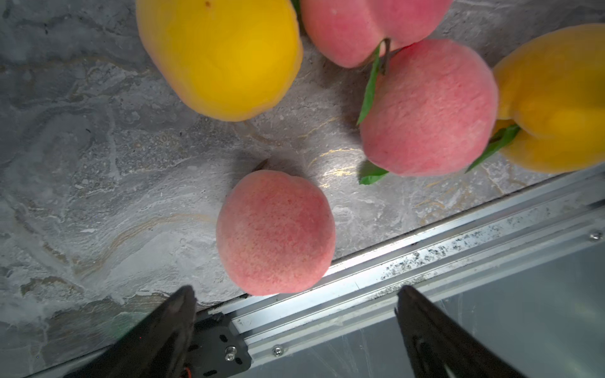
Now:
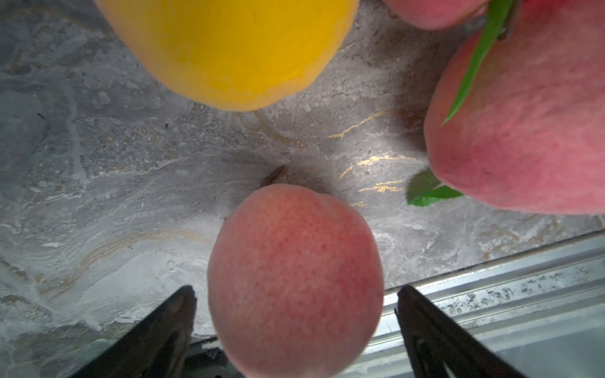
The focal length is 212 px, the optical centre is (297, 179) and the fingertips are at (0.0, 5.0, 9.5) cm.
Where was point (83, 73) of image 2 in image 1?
[121, 99]
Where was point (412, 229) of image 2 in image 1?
[365, 203]
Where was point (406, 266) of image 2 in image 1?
[364, 233]
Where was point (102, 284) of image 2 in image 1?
[127, 262]
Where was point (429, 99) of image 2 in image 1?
[360, 108]
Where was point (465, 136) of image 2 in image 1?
[373, 131]
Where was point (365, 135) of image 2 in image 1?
[323, 134]
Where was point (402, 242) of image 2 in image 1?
[359, 213]
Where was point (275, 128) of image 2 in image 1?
[259, 132]
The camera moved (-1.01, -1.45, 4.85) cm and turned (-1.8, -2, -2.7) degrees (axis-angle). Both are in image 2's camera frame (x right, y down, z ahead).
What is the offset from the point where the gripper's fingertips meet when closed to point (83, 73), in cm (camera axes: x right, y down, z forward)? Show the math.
Match in image 1: (121, 99)
Lens distortion: small
Without the rotation = (121, 99) rotated by (1.8, 2, 2.7) degrees = (135, 86)
Shift in x = 135 − 83 = 52 px
Pixels from centre = 135 − 297 = -162 px
Depth = (focal length × move right − pixels from centre × move ahead) / shift = (212 × (-1.01) − (-162) × 4.85) / 52 = (-214.12 − (-785.7)) / 52 = 571.58 / 52 = 11.0 cm
Right of the camera ≈ -11.2 cm
Down from the camera ≈ -5.2 cm
Offset = (right, down, depth) − fingertips = (-11.2, -5.2, 11.0) − (0.0, 5.0, 9.5) = (-11.2, -10.2, 1.5) cm
Between the fingers? no
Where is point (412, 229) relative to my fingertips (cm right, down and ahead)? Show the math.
Match in image 1: (365, 203)
Lens distortion: small
Without the rotation = (365, 203) rotated by (1.8, 2, 2.7) degrees = (372, 200)
Shift in x = 372 − 412 = -40 px
Pixels from centre = 372 − 297 = 75 px
Depth = (focal length × move right − pixels from centre × move ahead) / shift = (212 × (-1.01) − 75 × 4.85) / (-40) = (-214.12 − 363.75) / (-40) = -577.87 / (-40) = 14.4 cm
Right of the camera ≈ 7.8 cm
Down from the camera ≈ 3.2 cm
Offset = (right, down, depth) − fingertips = (7.8, 3.2, 14.4) − (0.0, 5.0, 9.5) = (7.8, -1.8, 4.9) cm
Between the fingers? no
